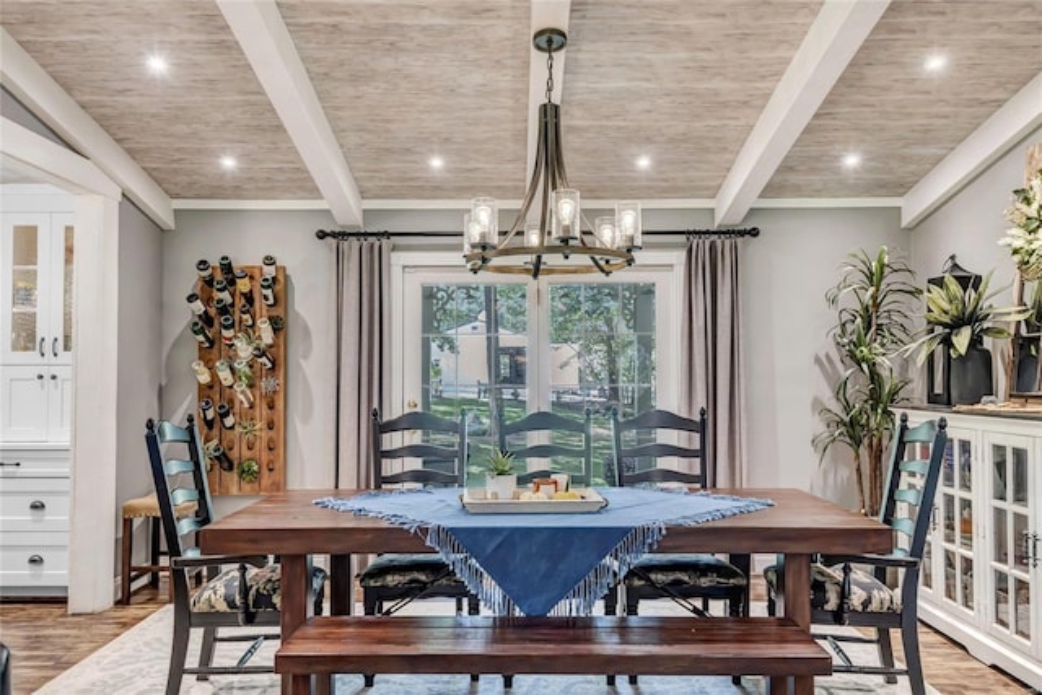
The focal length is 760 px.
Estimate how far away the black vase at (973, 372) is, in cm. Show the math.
Endpoints: (970, 346), (970, 404)
Physical size ~ 28.4 cm
Size in the image = 404 - 346 = 58 px
Distance from the camera = focal length * physical size / size in the image = 760 * 28.4 / 58 = 372.1 cm
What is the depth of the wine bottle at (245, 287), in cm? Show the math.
Endpoints: (244, 269), (249, 306)
Physical size ~ 24.4 cm
Size in the image = sqrt((249 - 244)**2 + (306 - 269)**2) = 37 px
Distance from the camera = focal length * physical size / size in the image = 760 * 24.4 / 37 = 501.2 cm
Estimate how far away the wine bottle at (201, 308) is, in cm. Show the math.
Endpoints: (189, 293), (210, 328)
Physical size ~ 25.5 cm
Size in the image = sqrt((210 - 189)**2 + (328 - 293)**2) = 41 px
Distance from the camera = focal length * physical size / size in the image = 760 * 25.5 / 41 = 472.7 cm
